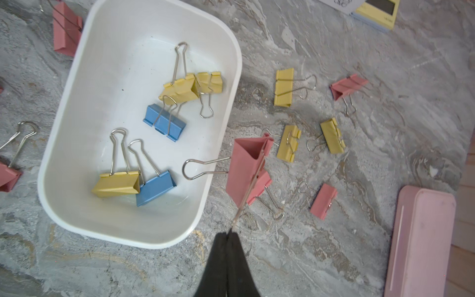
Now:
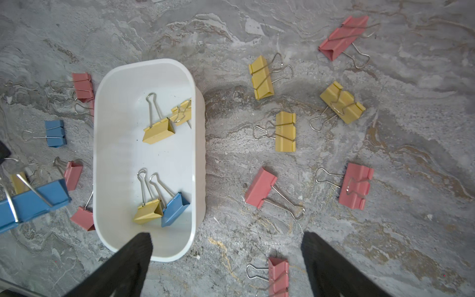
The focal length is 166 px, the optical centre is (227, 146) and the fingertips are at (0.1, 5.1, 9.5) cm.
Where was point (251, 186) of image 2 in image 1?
[248, 183]
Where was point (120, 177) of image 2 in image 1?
[88, 130]
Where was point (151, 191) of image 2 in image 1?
[128, 159]
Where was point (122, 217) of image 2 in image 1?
[78, 182]
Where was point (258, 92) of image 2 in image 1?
[278, 99]
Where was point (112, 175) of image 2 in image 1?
[79, 122]
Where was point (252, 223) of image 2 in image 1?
[237, 218]
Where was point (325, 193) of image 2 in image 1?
[301, 202]
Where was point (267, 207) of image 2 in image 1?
[254, 205]
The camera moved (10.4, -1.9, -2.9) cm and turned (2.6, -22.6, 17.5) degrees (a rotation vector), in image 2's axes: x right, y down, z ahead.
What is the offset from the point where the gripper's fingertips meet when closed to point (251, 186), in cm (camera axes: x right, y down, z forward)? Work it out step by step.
In image 1: (248, 183)
Lens distortion: small
With the camera's turn undone = (248, 183) rotated by (-2.6, 22.6, -17.5) degrees = (336, 177)
Shift in x = 336 − 251 = 85 px
Pixels from centre = 336 − 227 = 109 px
Depth = (focal length × move right − pixels from centre × move ahead) / shift = (166 × 10.4 − 109 × (-2.9)) / 85 = (1726.4 − (-316.1)) / 85 = 2042.5 / 85 = 24.0 cm
Right of the camera ≈ 3.5 cm
Down from the camera ≈ 5.5 cm
From the fingertips = (right, down, depth) − fingertips = (3.5, 5.5, 24.0) − (0.1, 5.1, 9.5) = (3.4, 0.4, 14.5) cm
Between the fingers? no
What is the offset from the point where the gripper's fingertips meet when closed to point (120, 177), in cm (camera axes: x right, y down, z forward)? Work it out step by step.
In image 1: (88, 130)
Lens distortion: small
With the camera's turn undone = (88, 130) rotated by (-2.6, 22.6, -17.5) degrees = (177, 165)
Shift in x = 177 − 120 = 57 px
Pixels from centre = 177 − 227 = -50 px
Depth = (focal length × move right − pixels from centre × move ahead) / shift = (166 × 10.4 − (-50) × (-2.9)) / 57 = (1726.4 − 145) / 57 = 1581.4 / 57 = 27.7 cm
Right of the camera ≈ -17.9 cm
Down from the camera ≈ 4.9 cm
From the fingertips = (right, down, depth) − fingertips = (-17.9, 4.9, 27.7) − (0.1, 5.1, 9.5) = (-18.0, -0.2, 18.2) cm
Between the fingers? no
